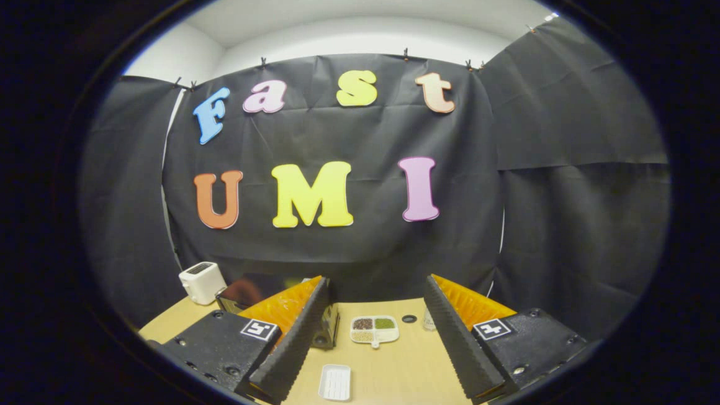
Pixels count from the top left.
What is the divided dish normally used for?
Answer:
Holding different foods separately
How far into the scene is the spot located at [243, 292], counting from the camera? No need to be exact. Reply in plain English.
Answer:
I'd say 19 inches.
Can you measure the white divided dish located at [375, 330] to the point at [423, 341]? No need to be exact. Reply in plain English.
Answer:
Best guess: 6 inches.
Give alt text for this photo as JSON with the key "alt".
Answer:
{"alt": "Fisheye view of a two-fingered gripper over a table with small dishes, facing a black curtain with colorful letters reading Fast UMI"}
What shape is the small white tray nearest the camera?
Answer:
It is rectangular with rounded corners.
